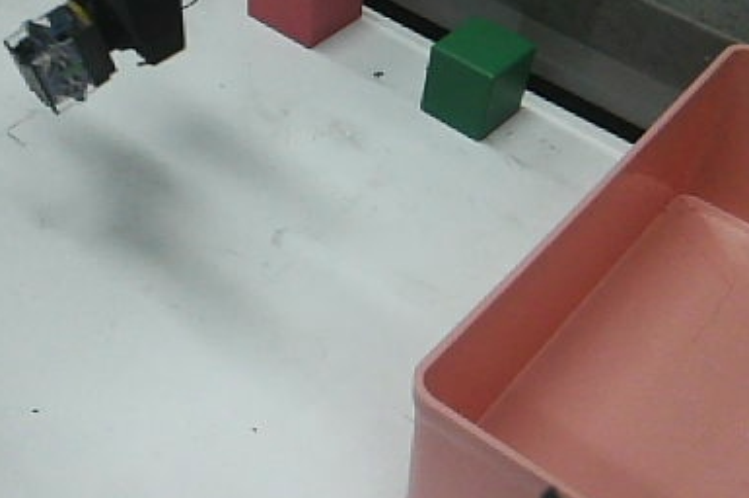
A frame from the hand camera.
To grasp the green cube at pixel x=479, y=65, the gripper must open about 7cm.
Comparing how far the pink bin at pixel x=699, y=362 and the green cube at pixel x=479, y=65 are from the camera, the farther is the green cube.
